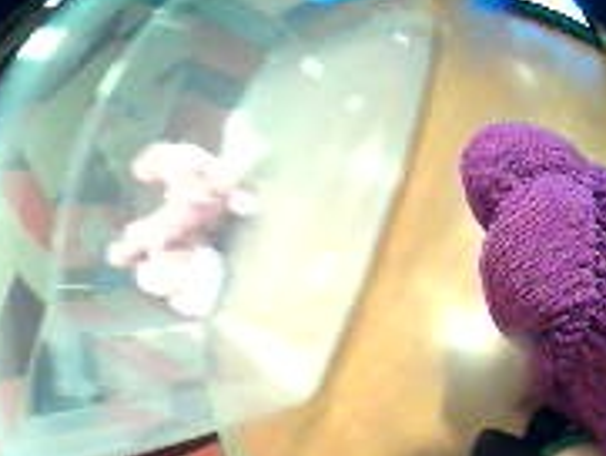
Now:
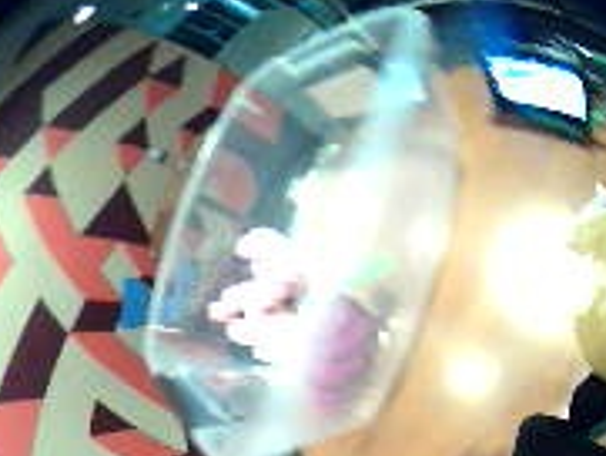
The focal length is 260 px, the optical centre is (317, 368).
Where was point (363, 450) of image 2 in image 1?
[305, 439]
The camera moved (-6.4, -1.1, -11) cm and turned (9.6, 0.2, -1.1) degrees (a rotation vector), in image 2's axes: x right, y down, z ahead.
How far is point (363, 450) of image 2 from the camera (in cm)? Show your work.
Same point in image 1: (305, 439)
Lens distortion: small
Corrected for the turn = (305, 439) rotated by (-9.6, -0.2, 1.1) degrees = (301, 488)
Parallax in x = 301 - 363 = -62 px
Pixels from centre = 301 - 317 = -16 px
Depth = (focal length · move right - pixels from centre · move ahead) / parallax = (260 · (-6.4) - (-16) · (-11)) / (-62) = (-1664 - 176) / (-62) = -1840 / (-62) = 29.7 cm
